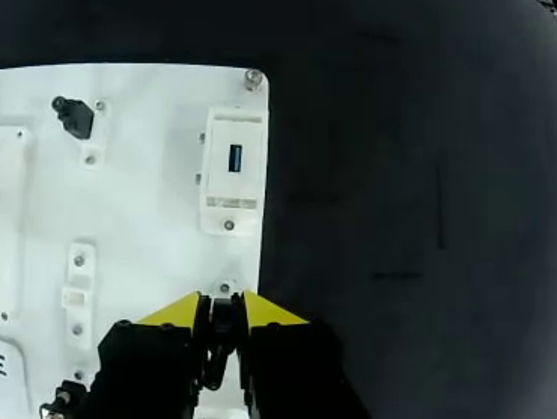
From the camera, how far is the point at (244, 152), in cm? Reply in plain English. The point at (244, 152) appears at a camera distance of 14.0cm.
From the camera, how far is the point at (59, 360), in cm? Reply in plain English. The point at (59, 360) appears at a camera distance of 13.5cm.
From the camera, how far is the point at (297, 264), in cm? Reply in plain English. The point at (297, 264) appears at a camera distance of 16.7cm.
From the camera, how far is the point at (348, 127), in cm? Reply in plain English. The point at (348, 127) appears at a camera distance of 17.8cm.
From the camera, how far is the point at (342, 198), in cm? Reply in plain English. The point at (342, 198) appears at a camera distance of 17.4cm.
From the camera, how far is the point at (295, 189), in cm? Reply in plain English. The point at (295, 189) appears at a camera distance of 17.0cm.
